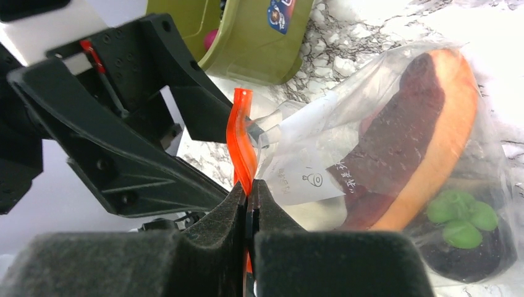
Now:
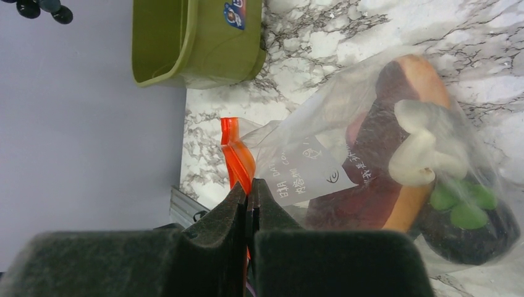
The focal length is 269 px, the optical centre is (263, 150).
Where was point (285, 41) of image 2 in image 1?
[337, 58]
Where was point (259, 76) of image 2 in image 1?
[293, 86]
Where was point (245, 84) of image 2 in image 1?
[275, 89]
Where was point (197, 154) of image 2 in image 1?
hidden
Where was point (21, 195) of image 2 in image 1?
out of view
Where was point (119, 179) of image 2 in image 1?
hidden
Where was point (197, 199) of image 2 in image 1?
hidden
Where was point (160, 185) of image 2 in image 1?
hidden
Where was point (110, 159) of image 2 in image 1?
hidden
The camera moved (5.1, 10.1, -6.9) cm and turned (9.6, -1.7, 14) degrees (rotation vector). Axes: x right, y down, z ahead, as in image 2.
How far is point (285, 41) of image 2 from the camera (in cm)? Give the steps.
In image 1: (337, 58)
Lens distortion: small
Without the rotation = (337, 58) rotated by (-9.6, 1.7, -14) degrees = (324, 90)
Shift in y = 90 - 41 = 49 px
Pixels from centre = 90 - 150 = -60 px
Depth = (focal length * move down - pixels from centre * move ahead) / shift = (269 * 10.1 - (-60) * (-6.9)) / 49 = (2716.9 - 414) / 49 = 2302.9 / 49 = 47.0 cm
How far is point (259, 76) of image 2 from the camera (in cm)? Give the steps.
In image 1: (293, 86)
Lens distortion: small
Without the rotation = (293, 86) rotated by (-9.6, 1.7, -14) degrees = (290, 126)
Shift in y = 126 - 76 = 50 px
Pixels from centre = 126 - 150 = -24 px
Depth = (focal length * move down - pixels from centre * move ahead) / shift = (269 * 10.1 - (-24) * (-6.9)) / 50 = (2716.9 - 165.6) / 50 = 2551.3 / 50 = 51.0 cm
